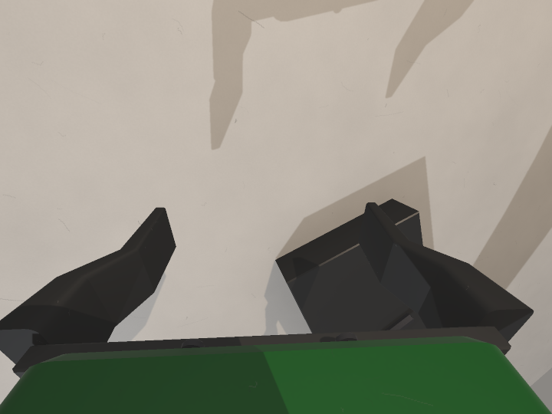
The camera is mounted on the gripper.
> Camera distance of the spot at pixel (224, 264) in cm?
Approximately 17.1 centimeters.
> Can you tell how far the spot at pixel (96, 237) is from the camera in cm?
Approximately 14.0 centimeters.
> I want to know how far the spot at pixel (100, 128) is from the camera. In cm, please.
Approximately 12.2 centimeters.
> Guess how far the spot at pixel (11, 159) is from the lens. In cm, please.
Approximately 11.7 centimeters.
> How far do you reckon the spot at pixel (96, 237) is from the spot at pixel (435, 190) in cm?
Approximately 24.8 centimeters.
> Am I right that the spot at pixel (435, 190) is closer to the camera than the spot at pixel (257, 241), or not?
No.
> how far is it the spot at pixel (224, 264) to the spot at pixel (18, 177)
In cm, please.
Approximately 11.8 centimeters.
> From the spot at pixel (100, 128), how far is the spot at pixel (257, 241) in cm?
Approximately 11.1 centimeters.
